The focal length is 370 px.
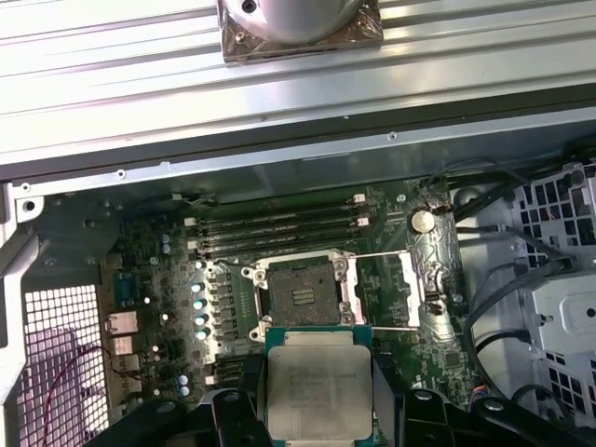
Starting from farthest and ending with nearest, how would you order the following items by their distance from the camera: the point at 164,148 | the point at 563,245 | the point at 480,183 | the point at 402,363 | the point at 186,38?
the point at 186,38
the point at 480,183
the point at 402,363
the point at 563,245
the point at 164,148

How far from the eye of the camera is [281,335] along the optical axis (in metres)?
0.157

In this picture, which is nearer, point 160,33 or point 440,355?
point 440,355

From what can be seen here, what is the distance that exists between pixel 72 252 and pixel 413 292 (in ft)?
0.793

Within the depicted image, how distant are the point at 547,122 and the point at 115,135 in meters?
0.347

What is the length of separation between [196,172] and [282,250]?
155 mm

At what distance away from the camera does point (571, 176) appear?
0.265 meters

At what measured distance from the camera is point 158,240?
332 mm

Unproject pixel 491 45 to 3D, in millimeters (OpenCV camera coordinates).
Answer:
(192, -179, 358)

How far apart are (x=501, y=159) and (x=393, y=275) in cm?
13.1

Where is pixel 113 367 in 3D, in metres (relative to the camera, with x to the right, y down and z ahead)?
(-0.149, 0.114, 0.298)

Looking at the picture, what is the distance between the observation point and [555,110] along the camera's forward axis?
183 millimetres

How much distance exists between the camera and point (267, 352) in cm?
15.5

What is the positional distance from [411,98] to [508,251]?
0.559ft

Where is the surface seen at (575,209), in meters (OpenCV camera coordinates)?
(0.204, -0.013, 0.267)

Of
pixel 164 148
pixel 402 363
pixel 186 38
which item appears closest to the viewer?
pixel 164 148

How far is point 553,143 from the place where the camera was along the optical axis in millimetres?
275

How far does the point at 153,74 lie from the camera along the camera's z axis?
1.193 feet

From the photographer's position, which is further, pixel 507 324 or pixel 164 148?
pixel 507 324

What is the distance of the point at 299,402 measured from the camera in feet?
0.506

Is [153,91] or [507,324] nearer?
[507,324]

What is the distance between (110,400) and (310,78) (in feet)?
1.098

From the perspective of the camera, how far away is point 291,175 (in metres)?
0.265
